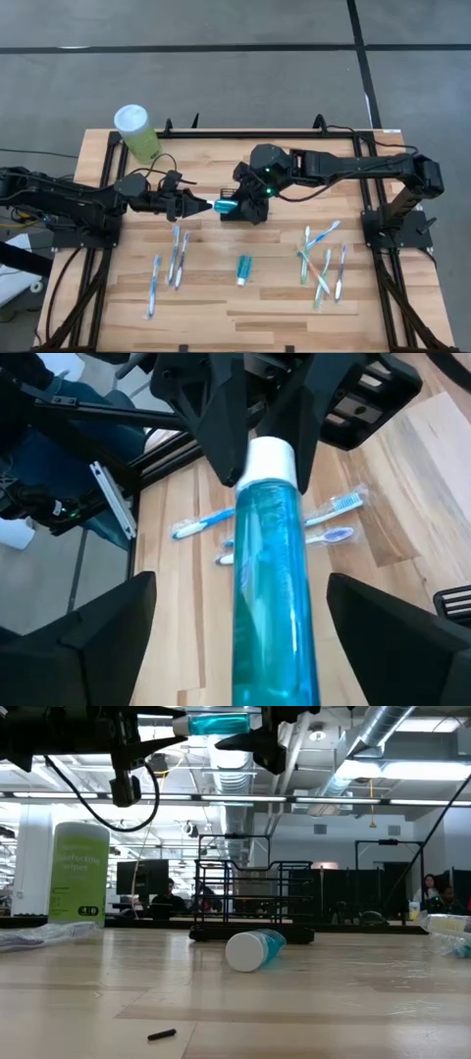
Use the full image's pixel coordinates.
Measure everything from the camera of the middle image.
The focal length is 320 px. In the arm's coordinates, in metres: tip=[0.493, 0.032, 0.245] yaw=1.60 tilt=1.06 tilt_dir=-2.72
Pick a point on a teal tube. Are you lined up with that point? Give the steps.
Teal tube: at (269, 588)
Spot straight below the gripper: (385, 678)
Error right in the image ≈ 0.016 m, ignoring height (the point only appears left of the landing spot because of the viewpoint)
Error up in the image ≈ -0.010 m, ignoring height (the point only appears above the landing spot because of the viewpoint)
Image right, in the arm's axes = (cos(yaw), sin(yaw)) = (cos(1.60), sin(1.60)) = (-0.029, 1.000)
Image up, in the arm's axes = (-sin(yaw), cos(yaw)) = (-1.000, -0.029)
Move = error right · image right + error up · image up = 0.016 · (-0.029, 1.000) + (-0.010) · (-1.000, -0.029) = (0.010, 0.016) m
Goal = tip + move = (0.493, 0.032) + (0.010, 0.016) = (0.503, 0.048) m
Length of the move = √(0.010² + 0.016²) = 0.019 m
Lined up (within 0.02 m)? 0.019 < 0.02, so yes
